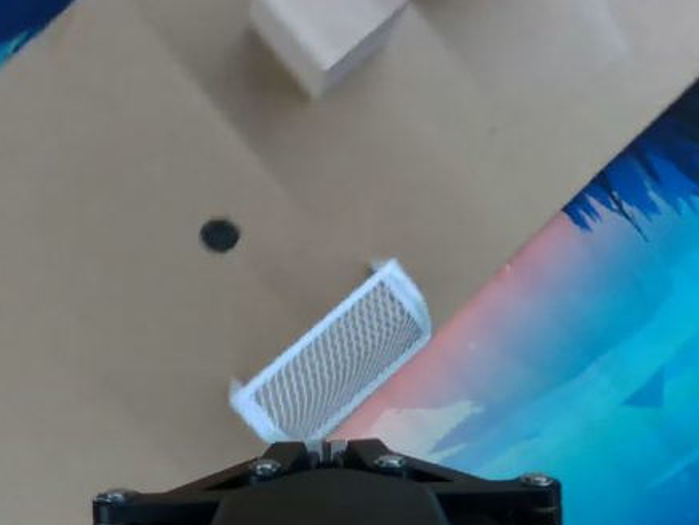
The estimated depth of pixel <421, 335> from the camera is 436mm.
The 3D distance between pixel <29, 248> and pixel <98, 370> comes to 81mm.
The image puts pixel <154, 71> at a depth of 429mm.
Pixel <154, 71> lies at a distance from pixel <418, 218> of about 182mm.
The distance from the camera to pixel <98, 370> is 422mm.
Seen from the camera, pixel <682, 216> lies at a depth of 473mm.
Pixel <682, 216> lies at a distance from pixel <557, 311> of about 103mm.
